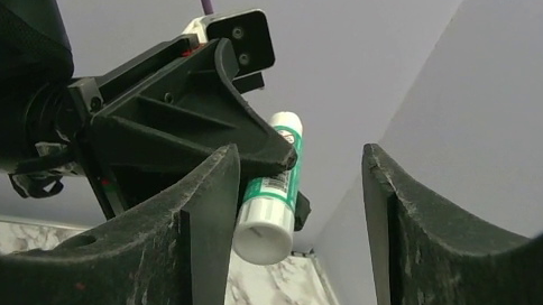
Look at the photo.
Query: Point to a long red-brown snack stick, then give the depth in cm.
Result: no long red-brown snack stick visible
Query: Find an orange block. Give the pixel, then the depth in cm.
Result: no orange block in this image
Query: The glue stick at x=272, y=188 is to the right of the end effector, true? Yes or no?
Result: no
